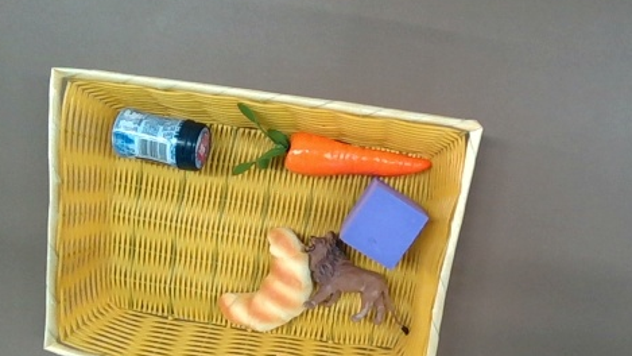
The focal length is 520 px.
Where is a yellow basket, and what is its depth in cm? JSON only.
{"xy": [150, 238], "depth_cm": 55.6}
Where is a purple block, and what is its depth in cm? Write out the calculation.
Position in the image: (383, 224)
Edges: (363, 254), (403, 194)
Size in the image = sqrt((403 - 363)^2 + (254 - 194)^2) = 72 px
Actual size ≈ 6.9 cm
Depth = focal length * actual size / size in the image = 520 * 6.9 / 72 = 49.8 cm
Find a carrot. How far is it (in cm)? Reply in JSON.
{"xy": [314, 155], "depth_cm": 50.7}
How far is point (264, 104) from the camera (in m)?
0.469
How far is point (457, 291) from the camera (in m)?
0.567
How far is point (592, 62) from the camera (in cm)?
52.7
